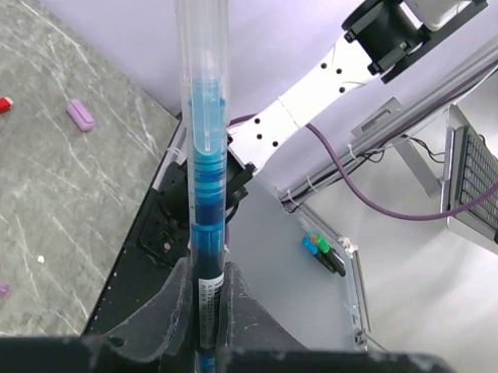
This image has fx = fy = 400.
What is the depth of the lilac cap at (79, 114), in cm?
56.0
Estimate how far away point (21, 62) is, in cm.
54.2
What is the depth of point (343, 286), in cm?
87.7
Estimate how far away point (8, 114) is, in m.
0.48
